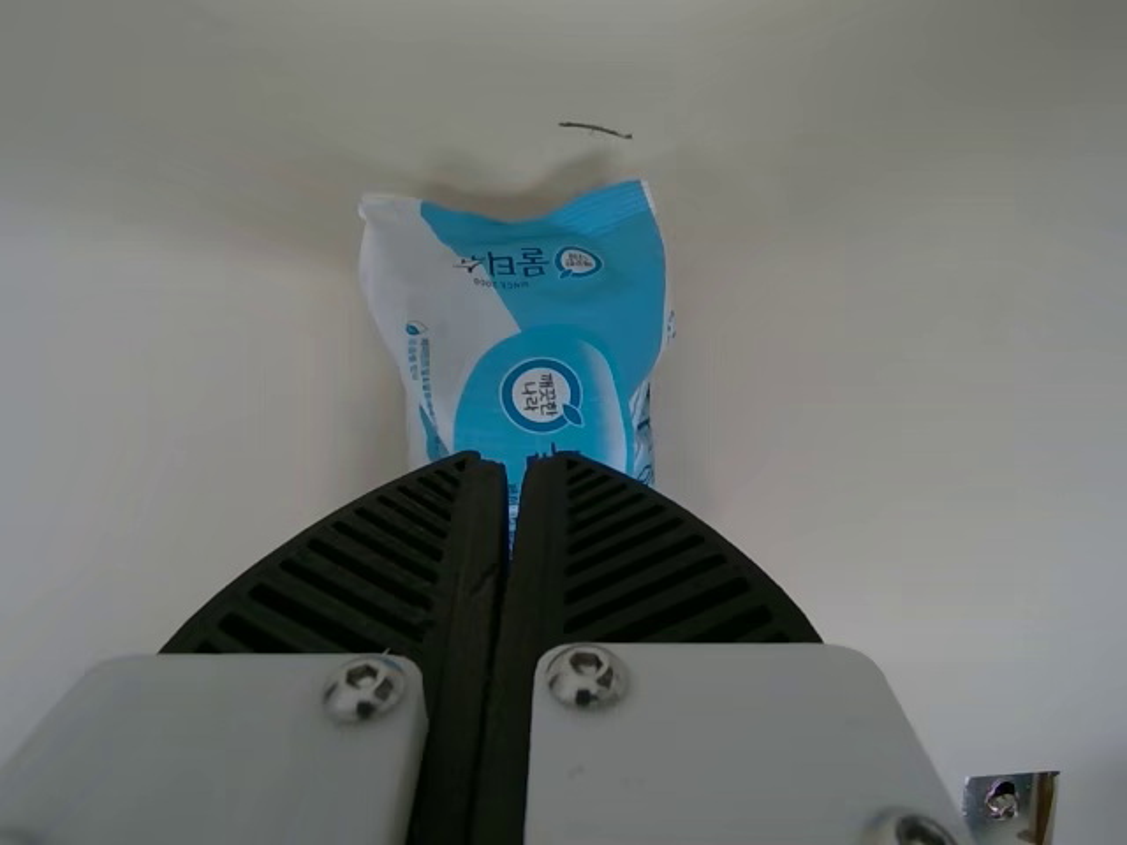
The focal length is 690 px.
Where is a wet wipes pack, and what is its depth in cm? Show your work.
Position in the image: (529, 337)
Endpoints: (399, 368), (659, 353)
Span in the image = √((659 - 399)² + (368 - 353)²) = 260 px
Actual span ≈ 6.6 cm
Distance = focal length × actual span / span in the image = 690 × 6.6 / 260 = 17.5 cm
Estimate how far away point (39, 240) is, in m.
0.20
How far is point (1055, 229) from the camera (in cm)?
22.6
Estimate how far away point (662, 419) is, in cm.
22.7
